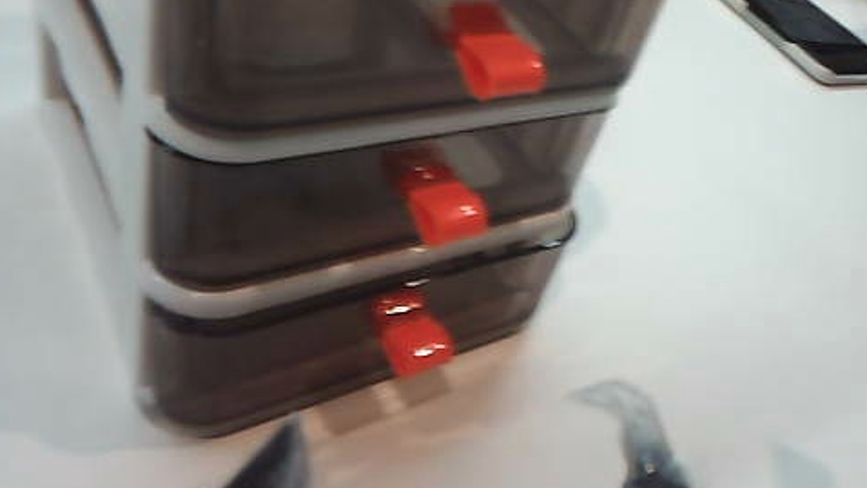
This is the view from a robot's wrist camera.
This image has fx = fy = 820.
Operator: To center the gripper on the drawer at x=271, y=40, go left or right?
Robot: Left.
Operator: Determine the vertical component, in the gripper camera image, of the drawer at x=271, y=40's offset from the gripper's pointing line.
Robot: 1.3 centimeters up.
Operator: How far is the drawer at x=271, y=40 in front of your fingers, counting only the direction they point?
Robot: 9.1 centimeters.
